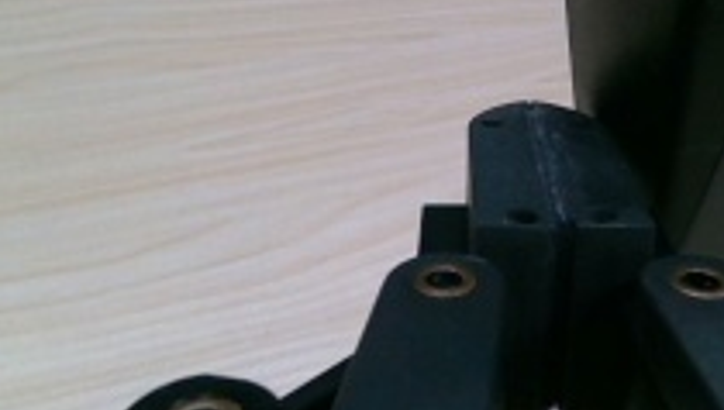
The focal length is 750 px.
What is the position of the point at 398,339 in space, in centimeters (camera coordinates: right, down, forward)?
(0.4, 1.2, 6.9)

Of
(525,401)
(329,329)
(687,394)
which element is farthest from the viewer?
(329,329)

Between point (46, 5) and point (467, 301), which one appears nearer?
point (467, 301)

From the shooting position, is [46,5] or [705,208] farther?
[46,5]

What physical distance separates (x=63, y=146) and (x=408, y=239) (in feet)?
0.511

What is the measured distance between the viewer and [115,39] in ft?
1.325

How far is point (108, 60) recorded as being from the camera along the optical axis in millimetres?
391

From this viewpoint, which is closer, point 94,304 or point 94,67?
point 94,304

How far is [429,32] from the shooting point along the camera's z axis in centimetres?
41.9

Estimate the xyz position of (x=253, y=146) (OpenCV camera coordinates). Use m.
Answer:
(-0.047, -0.026, 0.346)

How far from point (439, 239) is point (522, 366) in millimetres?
20

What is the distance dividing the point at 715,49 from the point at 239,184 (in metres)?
0.263

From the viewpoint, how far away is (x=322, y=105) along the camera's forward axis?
36.9 cm

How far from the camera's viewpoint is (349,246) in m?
0.303

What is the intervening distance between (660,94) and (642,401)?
38mm

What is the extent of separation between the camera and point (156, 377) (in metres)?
0.263

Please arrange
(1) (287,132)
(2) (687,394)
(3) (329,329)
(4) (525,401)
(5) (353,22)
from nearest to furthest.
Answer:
(2) (687,394), (4) (525,401), (3) (329,329), (1) (287,132), (5) (353,22)

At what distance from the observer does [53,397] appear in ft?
0.847

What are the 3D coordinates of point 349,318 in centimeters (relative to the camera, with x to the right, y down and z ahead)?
(-0.3, 4.1, 27.9)

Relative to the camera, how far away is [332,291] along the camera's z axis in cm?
28.8

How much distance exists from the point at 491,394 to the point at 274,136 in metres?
0.298

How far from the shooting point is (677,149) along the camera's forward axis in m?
0.092

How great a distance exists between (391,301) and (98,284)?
0.239 meters
